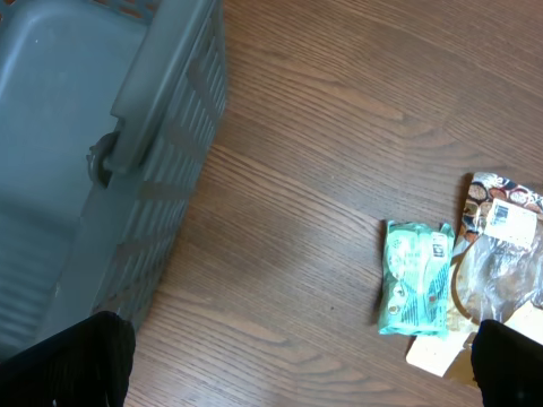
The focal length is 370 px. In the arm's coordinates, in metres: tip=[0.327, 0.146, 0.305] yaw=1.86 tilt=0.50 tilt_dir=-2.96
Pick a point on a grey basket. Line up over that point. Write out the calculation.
Grey basket: pixel (37, 170)
Where the gripper would land: (281, 246)
Error right in the picture ≈ -0.251 m
Error up in the picture ≈ 0.078 m
Picture right, in the arm's axes = (cos(yaw), sin(yaw)) = (cos(1.86), sin(1.86)) = (-0.285, 0.958)
Picture up, in the arm's axes = (-sin(yaw), cos(yaw)) = (-0.958, -0.285)
Move = error right × picture right + error up × picture up = -0.251 × (-0.285, 0.958) + 0.078 × (-0.958, -0.285) = (-0.003, -0.263) m
Goal = tip + move = (0.327, 0.146) + (-0.003, -0.263) = (0.324, -0.117) m
Distance to move = √((-0.003)² + (-0.263)²) = 0.263 m
Already lined up (within 0.02 m)? 0.263 ≥ 0.02, so no
